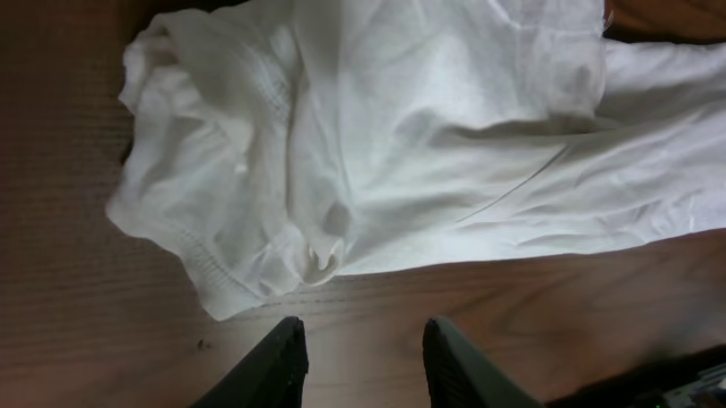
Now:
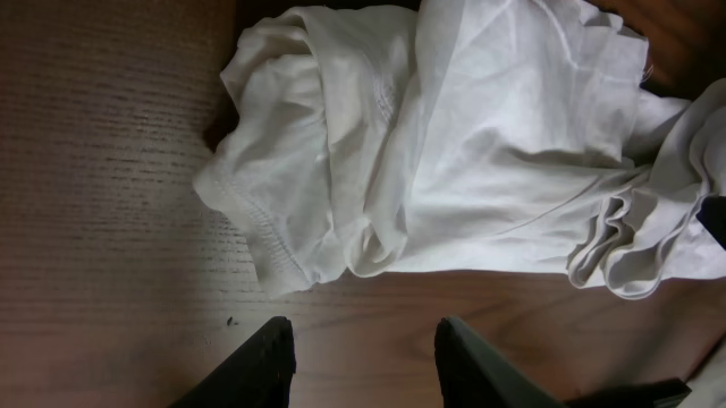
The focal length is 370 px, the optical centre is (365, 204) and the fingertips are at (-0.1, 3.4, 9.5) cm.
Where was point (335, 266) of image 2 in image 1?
[287, 277]
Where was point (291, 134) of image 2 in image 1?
[188, 149]
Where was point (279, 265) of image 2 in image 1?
[218, 285]
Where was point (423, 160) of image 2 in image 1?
[348, 154]
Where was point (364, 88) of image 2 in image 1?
[249, 90]
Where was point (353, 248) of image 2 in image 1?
[296, 258]
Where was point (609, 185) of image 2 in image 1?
[583, 151]
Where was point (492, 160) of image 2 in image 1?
[432, 143]
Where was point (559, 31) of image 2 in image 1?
out of view
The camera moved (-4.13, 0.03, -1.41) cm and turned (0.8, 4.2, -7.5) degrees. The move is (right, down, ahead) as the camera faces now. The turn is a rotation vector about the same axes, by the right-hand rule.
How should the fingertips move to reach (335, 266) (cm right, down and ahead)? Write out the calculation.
In image 1: (287, 277)
Lens distortion: small
Without the rotation = (287, 277) rotated by (-0.8, -4.2, 7.5) degrees = (249, 271)
Parallax in x = 249 − 335 = -86 px
Pixels from centre = 249 − 365 = -116 px
Depth = (focal length × move right − pixels from centre × move ahead) / parallax = (370 × (-4.13) − (-116) × (-1.41)) / (-86) = (-1528.1 − 163.56) / (-86) = -1691.66 / (-86) = 19.7 cm
Right of the camera = (x − centre x) × depth / focal length = (335 − 365) × 19.7 / 370 = -1.6 cm
Down from the camera = (y − centre y) × depth / focal length = (266 − 204) × 19.7 / 370 = 3.3 cm
Offset = (right, down, depth) − fingertips = (-1.6, 3.3, 19.7) − (-0.1, 3.4, 9.5) = (-1.5, -0.1, 10.2) cm
Between the fingers? no
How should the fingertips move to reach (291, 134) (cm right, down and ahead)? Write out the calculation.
In image 1: (188, 149)
Lens distortion: small
Without the rotation = (188, 149) rotated by (-0.8, -4.2, 7.5) degrees = (163, 127)
Parallax in x = 163 − 291 = -128 px
Pixels from centre = 163 − 365 = -202 px
Depth = (focal length × move right − pixels from centre × move ahead) / parallax = (370 × (-4.13) − (-202) × (-1.41)) / (-128) = (-1528.1 − 284.82) / (-128) = -1812.92 / (-128) = 14.2 cm
Right of the camera = (x − centre x) × depth / focal length = (291 − 365) × 14.2 / 370 = -2.8 cm
Down from the camera = (y − centre y) × depth / focal length = (134 − 204) × 14.2 / 370 = -2.7 cm
Offset = (right, down, depth) − fingertips = (-2.8, -2.7, 14.2) − (-0.1, 3.4, 9.5) = (-2.7, -6.1, 4.7) cm
Between the fingers? no
